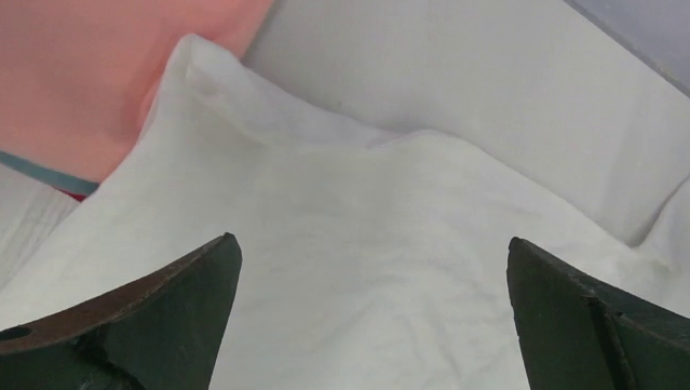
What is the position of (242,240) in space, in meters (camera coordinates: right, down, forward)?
(-0.068, 0.030, 0.316)

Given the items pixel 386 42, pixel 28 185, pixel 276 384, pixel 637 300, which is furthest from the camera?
pixel 386 42

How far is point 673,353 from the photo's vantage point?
0.210 ft

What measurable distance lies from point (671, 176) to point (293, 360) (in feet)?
1.37

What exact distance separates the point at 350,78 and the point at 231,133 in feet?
0.31

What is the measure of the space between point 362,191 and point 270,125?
0.264ft

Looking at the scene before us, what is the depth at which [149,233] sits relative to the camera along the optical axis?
0.30 metres

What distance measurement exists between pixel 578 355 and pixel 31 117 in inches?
8.97

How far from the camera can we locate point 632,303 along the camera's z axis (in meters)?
0.09

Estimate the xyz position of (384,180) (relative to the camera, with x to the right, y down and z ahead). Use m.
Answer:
(0.030, -0.011, 0.349)

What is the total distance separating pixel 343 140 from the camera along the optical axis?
1.110 feet

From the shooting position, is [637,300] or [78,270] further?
[78,270]

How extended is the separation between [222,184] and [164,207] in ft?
0.13

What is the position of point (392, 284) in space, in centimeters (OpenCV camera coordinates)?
(3.6, 6.8, 35.2)

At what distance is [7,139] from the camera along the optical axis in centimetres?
21.1

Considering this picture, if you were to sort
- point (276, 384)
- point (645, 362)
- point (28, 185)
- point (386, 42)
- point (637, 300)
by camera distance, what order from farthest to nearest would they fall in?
point (386, 42)
point (276, 384)
point (28, 185)
point (637, 300)
point (645, 362)

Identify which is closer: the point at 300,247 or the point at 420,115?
the point at 300,247

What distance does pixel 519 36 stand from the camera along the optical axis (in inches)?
15.36

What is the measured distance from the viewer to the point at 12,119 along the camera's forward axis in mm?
207

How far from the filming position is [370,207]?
0.35m

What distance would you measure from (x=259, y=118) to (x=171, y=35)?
9.4 centimetres

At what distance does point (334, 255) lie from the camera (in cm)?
33.7

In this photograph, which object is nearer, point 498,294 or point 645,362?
point 645,362
